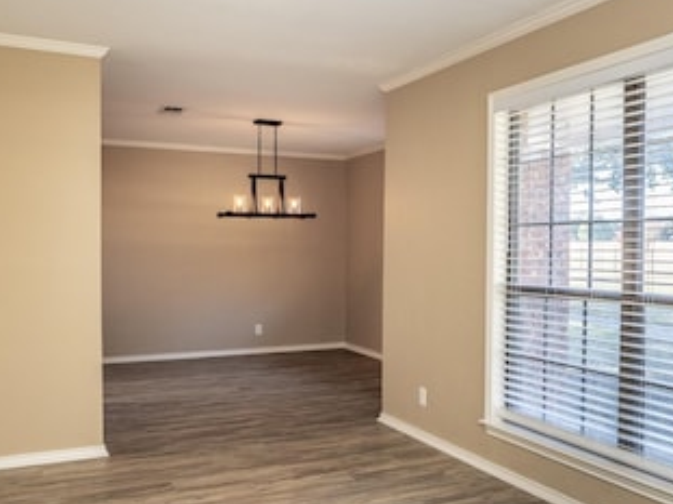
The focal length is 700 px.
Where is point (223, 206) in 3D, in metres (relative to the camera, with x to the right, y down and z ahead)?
(-1.35, -0.56, 8.93)

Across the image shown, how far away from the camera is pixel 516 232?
156 inches

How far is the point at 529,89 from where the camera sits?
3746 mm

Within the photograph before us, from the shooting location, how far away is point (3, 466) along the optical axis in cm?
444

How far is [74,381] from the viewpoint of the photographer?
15.1 ft

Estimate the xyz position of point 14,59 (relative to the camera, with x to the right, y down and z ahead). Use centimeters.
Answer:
(-188, -114, 444)

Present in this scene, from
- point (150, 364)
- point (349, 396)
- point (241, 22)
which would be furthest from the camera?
point (150, 364)

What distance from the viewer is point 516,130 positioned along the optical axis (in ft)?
13.0

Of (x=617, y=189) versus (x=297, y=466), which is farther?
(x=297, y=466)

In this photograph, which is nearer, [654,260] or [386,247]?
[654,260]

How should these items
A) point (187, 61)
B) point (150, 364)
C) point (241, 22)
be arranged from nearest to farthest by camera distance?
point (241, 22)
point (187, 61)
point (150, 364)

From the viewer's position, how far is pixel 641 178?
3.04 m

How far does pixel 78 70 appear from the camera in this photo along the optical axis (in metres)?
4.56

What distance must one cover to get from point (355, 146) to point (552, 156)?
5.04 m

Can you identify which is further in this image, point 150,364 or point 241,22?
point 150,364

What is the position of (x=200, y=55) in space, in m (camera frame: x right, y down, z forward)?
(-0.84, -1.25, 4.62)

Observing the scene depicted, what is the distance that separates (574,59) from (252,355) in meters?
6.22

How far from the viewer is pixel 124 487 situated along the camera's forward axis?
405 cm

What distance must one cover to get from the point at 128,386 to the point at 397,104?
3.87 meters

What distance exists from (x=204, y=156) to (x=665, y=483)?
23.1 ft

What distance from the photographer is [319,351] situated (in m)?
9.09

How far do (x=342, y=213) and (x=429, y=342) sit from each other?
15.9 feet

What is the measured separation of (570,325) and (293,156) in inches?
243
